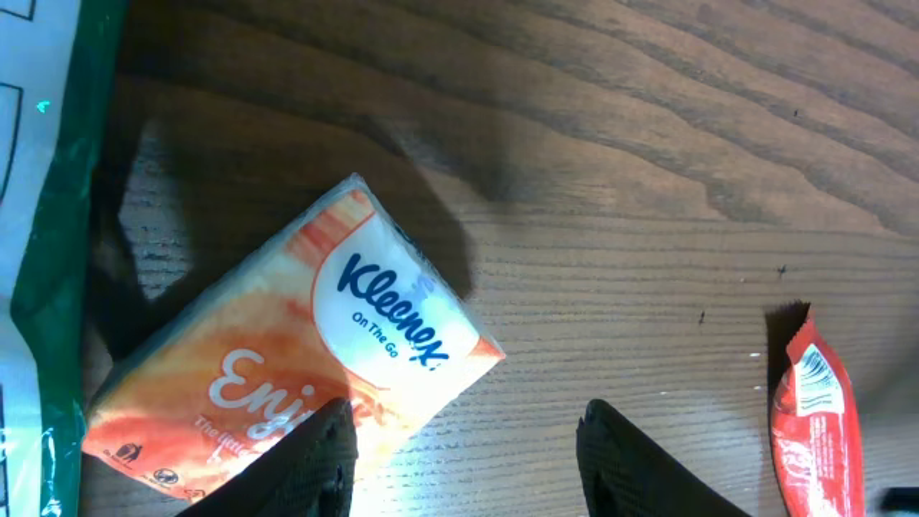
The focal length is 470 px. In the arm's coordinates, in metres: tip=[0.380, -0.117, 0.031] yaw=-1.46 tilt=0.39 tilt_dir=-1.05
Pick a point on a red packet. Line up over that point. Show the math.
Red packet: pixel (814, 415)
Spot straight below the gripper: (444, 400)
Gap right in the picture: about 0.160 m
Gap up in the picture: about -0.054 m
Picture right, in the arm's axes = (cos(yaw), sin(yaw)) = (cos(-1.46), sin(-1.46)) = (0.111, -0.994)
Picture up, in the arm's axes = (-sin(yaw), cos(yaw)) = (0.994, 0.111)
Move = gap right * picture right + gap up * picture up = 0.160 * (0.111, -0.994) + (-0.054) * (0.994, 0.111) = (-0.036, -0.165) m
New position = tip + move = (0.380, -0.117) + (-0.036, -0.165) = (0.344, -0.282) m
Distance to move = sqrt((-0.036)^2 + (-0.165)^2) = 0.169 m
Lined up before the move (within 0.02 m)? 0.169 >= 0.02, so no
